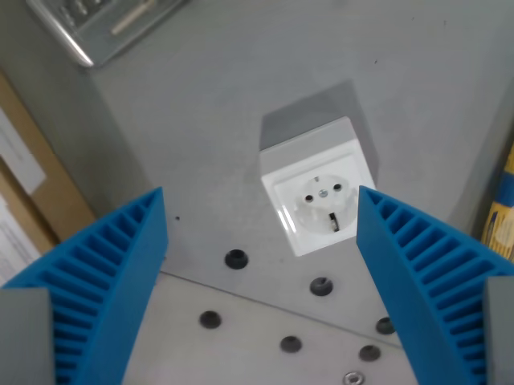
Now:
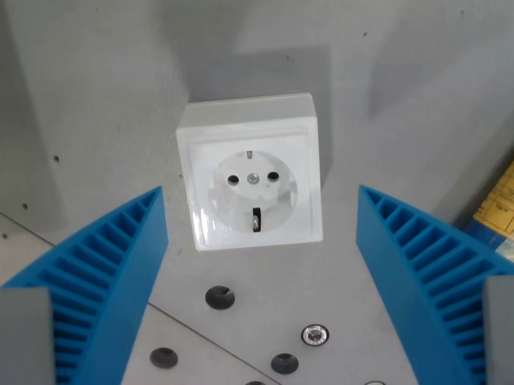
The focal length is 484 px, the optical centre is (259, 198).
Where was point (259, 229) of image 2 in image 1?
[338, 229]
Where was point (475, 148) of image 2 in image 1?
[489, 119]
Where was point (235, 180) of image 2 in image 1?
[310, 198]
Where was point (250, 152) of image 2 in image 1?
[316, 178]
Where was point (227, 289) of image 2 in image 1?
[325, 279]
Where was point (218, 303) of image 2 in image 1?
[321, 291]
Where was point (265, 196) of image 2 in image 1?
[335, 203]
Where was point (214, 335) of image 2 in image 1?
[324, 317]
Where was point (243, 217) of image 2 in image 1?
[324, 223]
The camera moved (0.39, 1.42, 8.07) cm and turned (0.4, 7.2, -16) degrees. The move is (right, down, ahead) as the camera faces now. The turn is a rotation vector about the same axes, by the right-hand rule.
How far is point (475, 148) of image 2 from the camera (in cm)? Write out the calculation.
Match in image 1: (489, 119)
Lens distortion: small
Without the rotation = (489, 119) rotated by (-0.4, -7.2, 16) degrees = (430, 181)
Parallax in x = 430 − 475 = -45 px
Pixels from centre = 430 − 259 = 171 px
Depth = (focal length × move right − pixels from centre × move ahead) / parallax = (484 × 0.39 − 171 × 8.07) / (-45) = (188.76 − 1379.97) / (-45) = -1191.21 / (-45) = 26.5 cm
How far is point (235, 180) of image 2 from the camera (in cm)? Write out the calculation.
Match in image 1: (310, 198)
Lens distortion: small
Without the rotation = (310, 198) rotated by (-0.4, -7.2, 16) degrees = (247, 207)
Parallax in y = 207 − 180 = 27 px
Pixels from centre = 207 − 198 = 9 px
Depth = (focal length × move down − pixels from centre × move ahead) / parallax = (484 × 1.42 − 9 × 8.07) / 27 = (687.28 − 72.63) / 27 = 614.65 / 27 = 22.8 cm
